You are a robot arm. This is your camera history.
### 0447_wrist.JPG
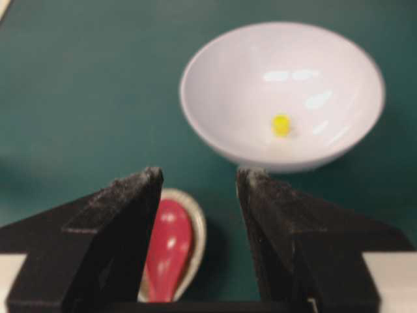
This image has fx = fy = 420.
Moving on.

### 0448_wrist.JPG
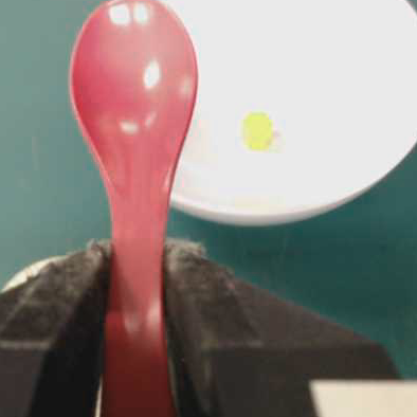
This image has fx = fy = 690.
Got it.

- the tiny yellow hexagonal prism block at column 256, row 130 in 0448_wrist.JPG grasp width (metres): 0.015
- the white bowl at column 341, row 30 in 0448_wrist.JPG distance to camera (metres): 0.337
